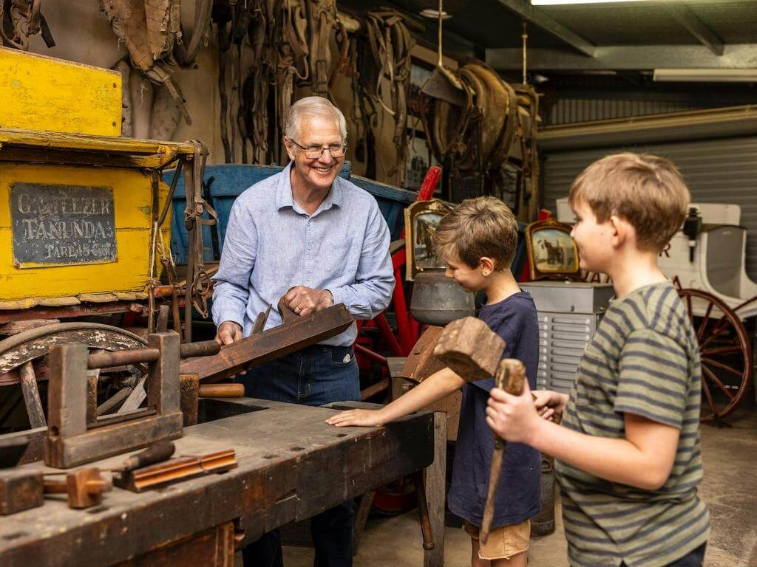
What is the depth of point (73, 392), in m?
1.646
